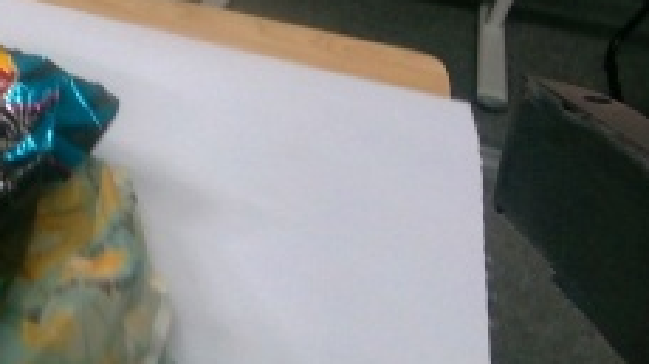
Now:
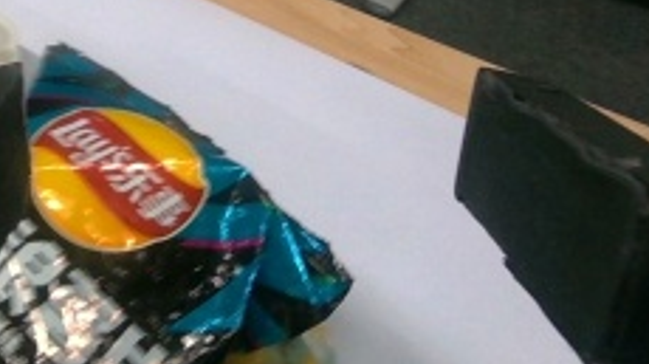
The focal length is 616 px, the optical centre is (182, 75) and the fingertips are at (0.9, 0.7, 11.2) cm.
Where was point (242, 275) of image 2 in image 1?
[46, 119]
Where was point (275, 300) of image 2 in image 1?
[73, 132]
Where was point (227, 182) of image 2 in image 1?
[31, 66]
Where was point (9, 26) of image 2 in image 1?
out of view
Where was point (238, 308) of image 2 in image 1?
[46, 137]
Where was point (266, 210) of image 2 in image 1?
[60, 78]
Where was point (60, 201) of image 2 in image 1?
out of view
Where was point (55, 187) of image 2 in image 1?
out of view
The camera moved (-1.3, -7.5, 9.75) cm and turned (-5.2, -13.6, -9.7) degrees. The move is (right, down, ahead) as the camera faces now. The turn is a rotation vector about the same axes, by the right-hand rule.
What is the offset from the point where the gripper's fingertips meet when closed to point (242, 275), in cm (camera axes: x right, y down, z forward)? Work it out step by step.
In image 1: (46, 119)
Lens distortion: small
Corrected for the turn = (46, 119) rotated by (5.2, 13.6, 9.7) degrees = (193, 52)
Disparity in y = 52 - 275 = -223 px
Pixels from centre = 52 - 75 = -23 px
Depth = (focal length * move down - pixels from centre * move ahead) / disparity = (616 * (-7.5) - (-23) * 9.75) / (-223) = (-4620 - (-224.25)) / (-223) = -4395.75 / (-223) = 19.7 cm
Right of the camera = (x - centre x) * depth / focal length = (242 - 182) * 19.7 / 616 = 1.9 cm
Down from the camera = (y - centre y) * depth / focal length = (275 - 75) * 19.7 / 616 = 6.4 cm
Offset = (right, down, depth) - fingertips = (1.9, 6.4, 19.7) - (0.9, 0.7, 11.2) = (1.0, 5.7, 8.5) cm
Would the fingertips close on that exact spot? no
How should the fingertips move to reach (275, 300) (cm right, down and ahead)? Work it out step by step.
In image 1: (73, 132)
Lens distortion: small
Corrected for the turn = (73, 132) rotated by (5.2, 13.6, 9.7) degrees = (217, 69)
Disparity in y = 69 - 300 = -231 px
Pixels from centre = 69 - 75 = -6 px
Depth = (focal length * move down - pixels from centre * move ahead) / disparity = (616 * (-7.5) - (-6) * 9.75) / (-231) = (-4620 - (-58.5)) / (-231) = -4561.5 / (-231) = 19.7 cm
Right of the camera = (x - centre x) * depth / focal length = (275 - 182) * 19.7 / 616 = 3.0 cm
Down from the camera = (y - centre y) * depth / focal length = (300 - 75) * 19.7 / 616 = 7.2 cm
Offset = (right, down, depth) - fingertips = (3.0, 7.2, 19.7) - (0.9, 0.7, 11.2) = (2.1, 6.5, 8.5) cm
Would the fingertips close on that exact spot? no
